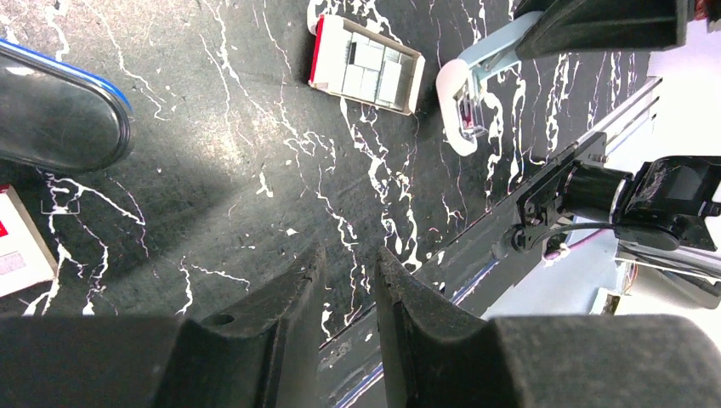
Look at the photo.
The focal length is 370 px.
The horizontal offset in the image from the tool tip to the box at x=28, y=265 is 0.121 m to the left.
